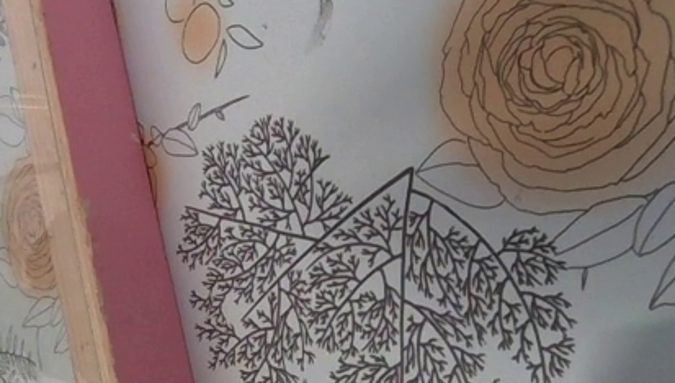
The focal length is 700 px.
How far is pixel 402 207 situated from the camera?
12.1 centimetres

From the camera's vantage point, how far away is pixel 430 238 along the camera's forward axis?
4.64 inches

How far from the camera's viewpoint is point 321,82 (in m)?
0.131

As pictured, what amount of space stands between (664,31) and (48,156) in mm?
119

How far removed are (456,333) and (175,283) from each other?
0.225ft

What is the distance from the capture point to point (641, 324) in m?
0.099

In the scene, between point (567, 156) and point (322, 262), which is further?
point (322, 262)

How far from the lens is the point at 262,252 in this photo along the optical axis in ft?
0.458

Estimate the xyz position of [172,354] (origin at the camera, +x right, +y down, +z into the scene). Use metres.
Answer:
(-0.036, 0.036, 0.149)

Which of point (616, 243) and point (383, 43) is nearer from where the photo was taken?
point (616, 243)

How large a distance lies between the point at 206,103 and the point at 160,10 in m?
0.027

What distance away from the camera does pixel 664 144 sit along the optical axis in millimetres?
98

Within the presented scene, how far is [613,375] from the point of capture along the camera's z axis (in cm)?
10.1

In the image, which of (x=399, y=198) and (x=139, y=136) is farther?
(x=139, y=136)

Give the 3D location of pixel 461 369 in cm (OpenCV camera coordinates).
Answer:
(2.0, 2.9, 11.4)

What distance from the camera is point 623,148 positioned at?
3.96 inches

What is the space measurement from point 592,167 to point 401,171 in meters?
0.031

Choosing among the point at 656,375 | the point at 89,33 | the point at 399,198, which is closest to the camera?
the point at 656,375

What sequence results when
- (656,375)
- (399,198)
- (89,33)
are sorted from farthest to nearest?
1. (89,33)
2. (399,198)
3. (656,375)

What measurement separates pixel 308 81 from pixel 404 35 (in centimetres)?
2.1

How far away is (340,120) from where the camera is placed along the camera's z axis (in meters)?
0.129

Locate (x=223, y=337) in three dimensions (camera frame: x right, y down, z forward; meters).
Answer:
(-0.025, 0.031, 0.146)
